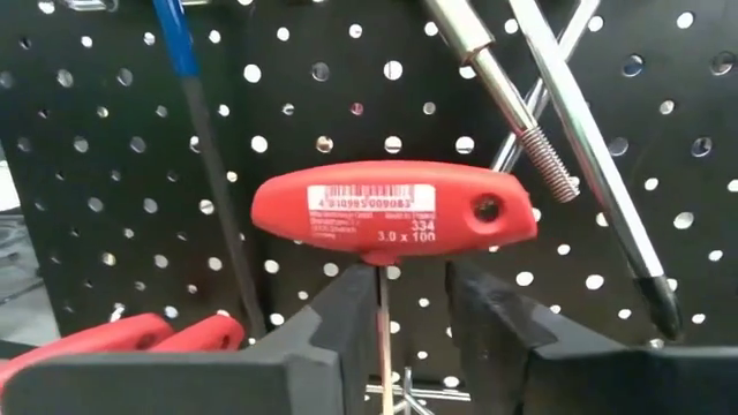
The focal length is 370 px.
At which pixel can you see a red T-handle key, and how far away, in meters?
(392, 217), 0.091 meters

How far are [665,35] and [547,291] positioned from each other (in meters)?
0.092

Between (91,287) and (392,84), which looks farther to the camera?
(91,287)

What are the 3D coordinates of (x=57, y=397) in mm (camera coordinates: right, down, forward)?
(-31, 18, 35)

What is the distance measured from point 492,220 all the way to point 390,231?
0.025 metres

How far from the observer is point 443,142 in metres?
0.131

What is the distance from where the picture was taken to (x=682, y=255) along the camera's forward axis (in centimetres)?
13.1

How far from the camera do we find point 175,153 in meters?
0.146

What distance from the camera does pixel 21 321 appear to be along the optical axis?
6.377ft

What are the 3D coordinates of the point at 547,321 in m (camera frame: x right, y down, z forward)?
(0.031, 0.020, 0.067)

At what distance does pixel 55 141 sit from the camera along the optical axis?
15.1 cm

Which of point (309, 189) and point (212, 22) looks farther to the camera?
point (212, 22)

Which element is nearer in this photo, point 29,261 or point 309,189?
point 309,189

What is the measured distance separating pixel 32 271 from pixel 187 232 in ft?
10.442

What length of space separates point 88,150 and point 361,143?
114 millimetres

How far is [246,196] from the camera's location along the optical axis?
0.147 metres

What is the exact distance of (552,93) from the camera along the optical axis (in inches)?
3.33

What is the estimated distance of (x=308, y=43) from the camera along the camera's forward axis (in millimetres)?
127
